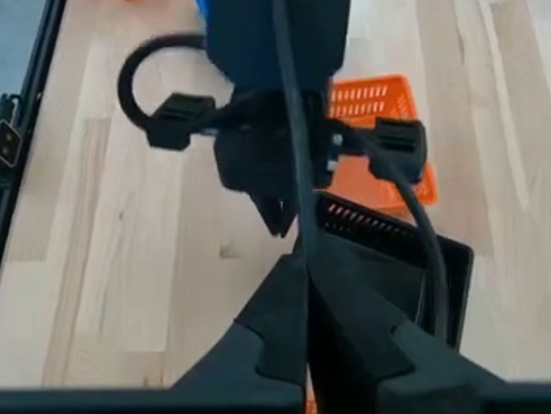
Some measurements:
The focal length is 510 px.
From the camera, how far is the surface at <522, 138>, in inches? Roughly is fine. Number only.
23
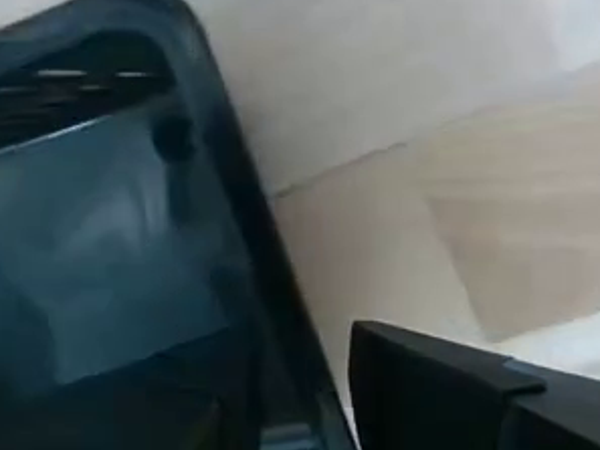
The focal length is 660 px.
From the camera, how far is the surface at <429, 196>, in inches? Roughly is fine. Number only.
6
